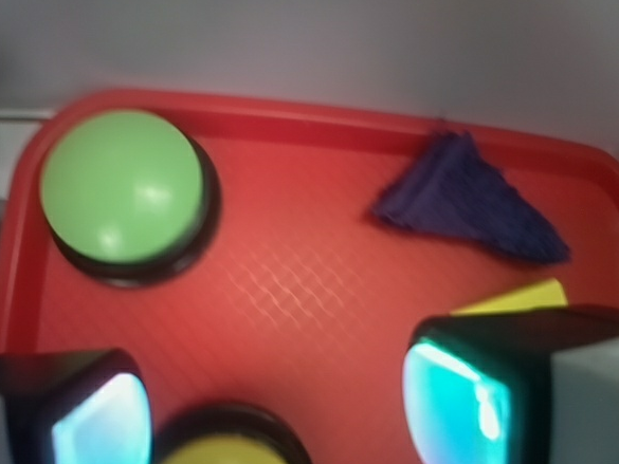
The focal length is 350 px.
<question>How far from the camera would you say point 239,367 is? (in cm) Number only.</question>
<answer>16.5</answer>
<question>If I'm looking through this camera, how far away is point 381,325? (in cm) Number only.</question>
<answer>18.5</answer>
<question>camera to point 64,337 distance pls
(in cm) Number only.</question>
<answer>15.2</answer>
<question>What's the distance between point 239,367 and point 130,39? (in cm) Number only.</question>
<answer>16.2</answer>
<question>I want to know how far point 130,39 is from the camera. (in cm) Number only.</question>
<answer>15.1</answer>
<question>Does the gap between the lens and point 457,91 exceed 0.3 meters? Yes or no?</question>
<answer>No.</answer>
